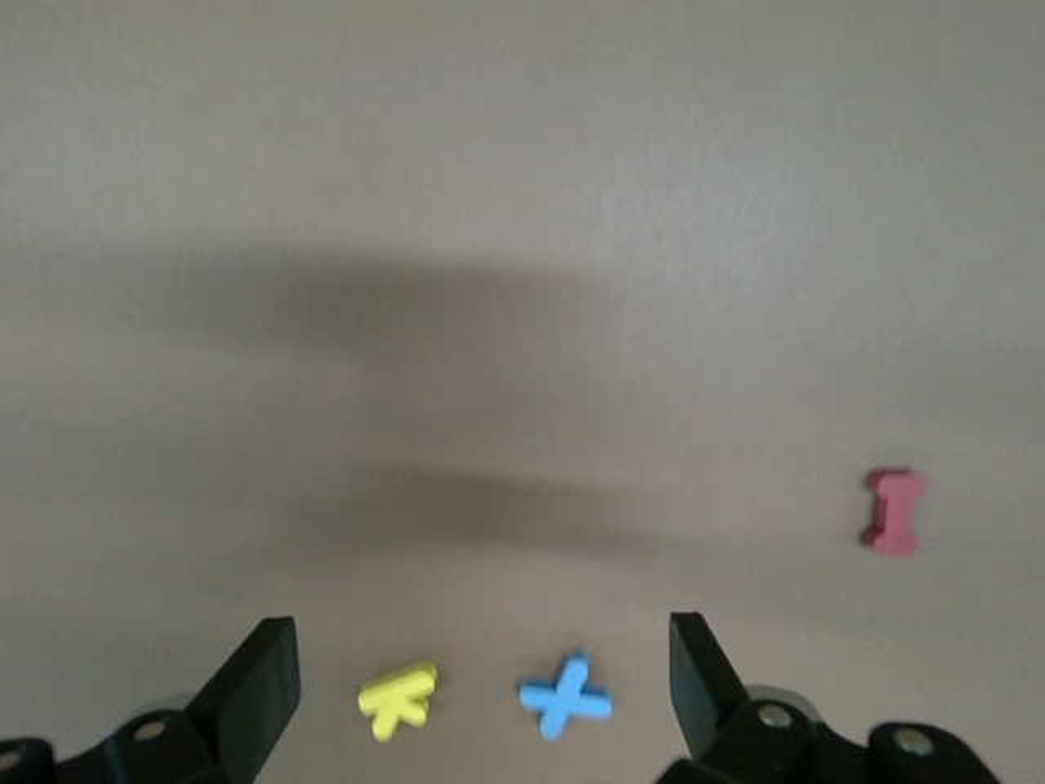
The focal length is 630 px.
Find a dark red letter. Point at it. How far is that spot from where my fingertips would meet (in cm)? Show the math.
Where the fingertips would meet: pixel (484, 624), depth ≈ 16.4 cm
Dark red letter: pixel (893, 512), depth ≈ 24.0 cm
Forward = object depth − fingertip depth = 24.0 − 16.4 = 7.6 cm
Right of the fingertips ≈ 15.1 cm
Down from the fingertips ≈ -1.5 cm
Total distance = √(forward² + right² + down²) = √(7.6² + 15.1² + (-1.5)²) = 17.0 cm
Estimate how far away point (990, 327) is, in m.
0.229
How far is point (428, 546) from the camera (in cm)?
25.2
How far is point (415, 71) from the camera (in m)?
0.216
